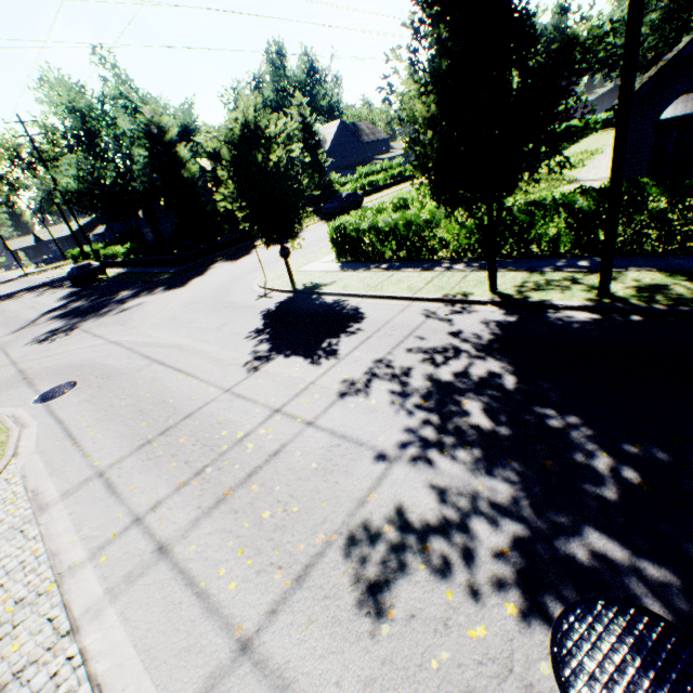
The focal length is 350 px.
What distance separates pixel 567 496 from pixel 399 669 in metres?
2.51

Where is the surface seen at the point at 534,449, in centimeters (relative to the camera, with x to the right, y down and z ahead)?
(248, 136, 457)

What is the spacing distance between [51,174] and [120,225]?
99.6 ft

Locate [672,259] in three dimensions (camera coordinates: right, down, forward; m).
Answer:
(7.85, -2.10, 8.33)

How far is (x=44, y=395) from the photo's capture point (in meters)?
10.0

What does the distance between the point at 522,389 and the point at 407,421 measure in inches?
77.0

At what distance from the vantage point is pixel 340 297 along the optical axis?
38.8 ft

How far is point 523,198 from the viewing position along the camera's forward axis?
1069 centimetres

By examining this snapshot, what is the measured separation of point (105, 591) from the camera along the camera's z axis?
4.18m

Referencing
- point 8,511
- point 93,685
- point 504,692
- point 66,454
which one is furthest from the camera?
point 66,454

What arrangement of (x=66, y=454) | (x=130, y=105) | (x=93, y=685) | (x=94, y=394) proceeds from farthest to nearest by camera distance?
(x=130, y=105)
(x=94, y=394)
(x=66, y=454)
(x=93, y=685)

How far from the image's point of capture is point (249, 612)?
3.60 meters

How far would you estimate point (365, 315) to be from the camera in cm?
989

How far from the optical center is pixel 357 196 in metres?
33.3

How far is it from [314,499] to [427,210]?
1131 cm

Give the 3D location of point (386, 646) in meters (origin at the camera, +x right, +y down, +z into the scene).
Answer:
(0.35, 2.68, 3.09)

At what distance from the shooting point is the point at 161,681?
3238 mm

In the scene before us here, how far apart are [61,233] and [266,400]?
91046mm

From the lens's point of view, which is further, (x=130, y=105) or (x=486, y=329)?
(x=130, y=105)

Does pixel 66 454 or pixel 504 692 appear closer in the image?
pixel 504 692

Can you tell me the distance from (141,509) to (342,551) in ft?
10.9

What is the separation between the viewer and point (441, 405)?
5766 mm

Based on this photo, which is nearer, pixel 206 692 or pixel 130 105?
pixel 206 692
